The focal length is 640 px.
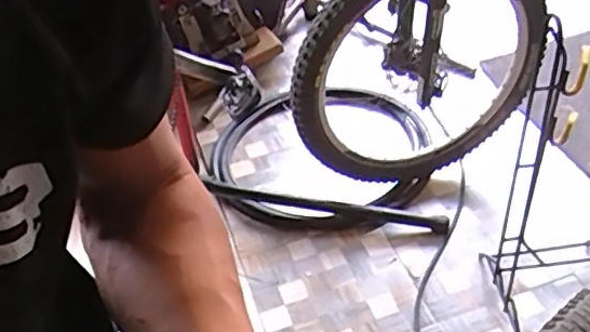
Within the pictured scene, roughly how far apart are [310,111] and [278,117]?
0.593m

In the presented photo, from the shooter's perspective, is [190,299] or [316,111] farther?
[316,111]

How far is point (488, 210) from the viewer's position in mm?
1828

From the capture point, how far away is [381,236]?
1736 millimetres

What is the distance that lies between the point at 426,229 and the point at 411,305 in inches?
9.57

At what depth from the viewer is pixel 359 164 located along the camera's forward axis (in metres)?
1.738

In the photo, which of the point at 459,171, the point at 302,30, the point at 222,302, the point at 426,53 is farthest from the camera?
the point at 302,30

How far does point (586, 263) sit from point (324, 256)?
672 mm

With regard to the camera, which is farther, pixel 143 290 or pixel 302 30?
pixel 302 30

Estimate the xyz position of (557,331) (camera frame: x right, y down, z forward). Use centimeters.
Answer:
(30.7, 19.3, 70.9)

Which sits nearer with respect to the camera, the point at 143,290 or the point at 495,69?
the point at 143,290

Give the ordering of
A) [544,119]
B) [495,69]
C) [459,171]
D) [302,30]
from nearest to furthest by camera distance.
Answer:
[544,119]
[459,171]
[495,69]
[302,30]

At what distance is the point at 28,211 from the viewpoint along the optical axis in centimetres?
26.9

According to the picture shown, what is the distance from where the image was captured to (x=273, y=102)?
7.122 feet

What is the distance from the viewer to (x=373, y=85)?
2308 millimetres

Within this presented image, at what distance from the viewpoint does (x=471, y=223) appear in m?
1.745

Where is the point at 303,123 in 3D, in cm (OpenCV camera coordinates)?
(2.2, -10.3, 159.1)

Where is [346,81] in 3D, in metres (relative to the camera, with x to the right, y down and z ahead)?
(0.193, -0.310, 2.375)

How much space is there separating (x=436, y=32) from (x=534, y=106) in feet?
1.210

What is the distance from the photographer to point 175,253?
0.391m

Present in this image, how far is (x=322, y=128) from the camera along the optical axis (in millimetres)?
1606

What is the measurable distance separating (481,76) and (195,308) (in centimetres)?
202.9

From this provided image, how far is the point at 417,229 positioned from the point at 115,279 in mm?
1411
